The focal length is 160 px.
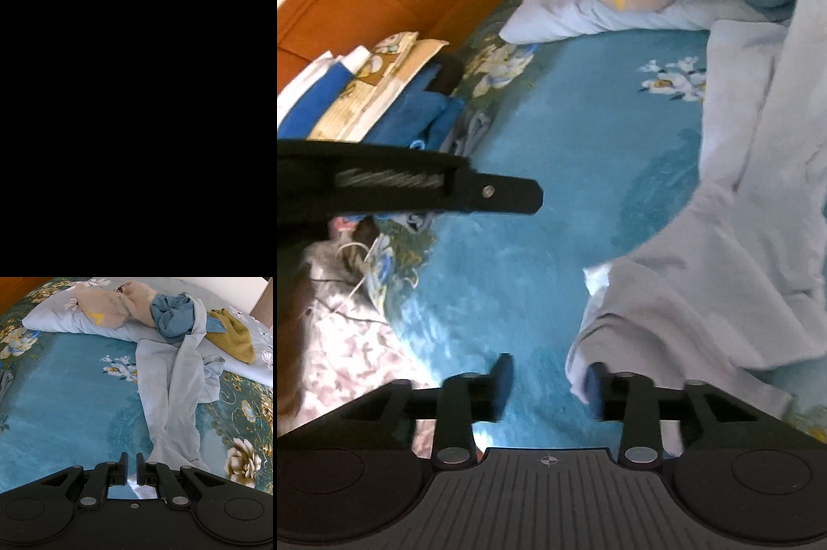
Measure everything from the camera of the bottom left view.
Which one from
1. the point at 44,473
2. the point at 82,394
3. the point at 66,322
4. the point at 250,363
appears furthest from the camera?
the point at 250,363

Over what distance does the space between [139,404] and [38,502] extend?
34.0 cm

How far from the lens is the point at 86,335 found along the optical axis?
46.8 cm

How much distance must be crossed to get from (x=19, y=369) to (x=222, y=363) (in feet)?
2.087

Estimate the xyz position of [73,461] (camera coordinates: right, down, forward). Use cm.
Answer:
(-12.7, 9.7, 28.8)

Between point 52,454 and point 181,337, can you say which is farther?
point 181,337

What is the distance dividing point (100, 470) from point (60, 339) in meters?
0.510

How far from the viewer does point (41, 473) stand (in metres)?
0.261

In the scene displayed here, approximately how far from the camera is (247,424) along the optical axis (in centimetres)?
40.8

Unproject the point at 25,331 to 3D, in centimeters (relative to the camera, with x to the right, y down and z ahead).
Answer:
(-44.5, -33.5, 44.4)

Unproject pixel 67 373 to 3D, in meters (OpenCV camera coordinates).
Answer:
(-0.186, -0.109, 0.386)

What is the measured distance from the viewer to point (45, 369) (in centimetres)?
37.9

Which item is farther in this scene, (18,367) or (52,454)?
(18,367)

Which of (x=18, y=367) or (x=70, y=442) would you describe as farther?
(x=18, y=367)

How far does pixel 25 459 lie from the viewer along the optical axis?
0.264 meters

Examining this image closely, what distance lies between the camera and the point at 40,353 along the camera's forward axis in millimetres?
405

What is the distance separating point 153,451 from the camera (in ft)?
0.917

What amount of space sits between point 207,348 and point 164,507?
54.9 cm

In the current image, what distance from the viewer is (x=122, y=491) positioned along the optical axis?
0.910ft

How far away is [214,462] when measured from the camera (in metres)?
0.335

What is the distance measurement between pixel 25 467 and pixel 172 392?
382 mm

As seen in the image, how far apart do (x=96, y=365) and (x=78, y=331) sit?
17.0 centimetres

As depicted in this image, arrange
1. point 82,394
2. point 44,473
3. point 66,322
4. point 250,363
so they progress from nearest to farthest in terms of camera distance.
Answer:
point 44,473 < point 82,394 < point 66,322 < point 250,363
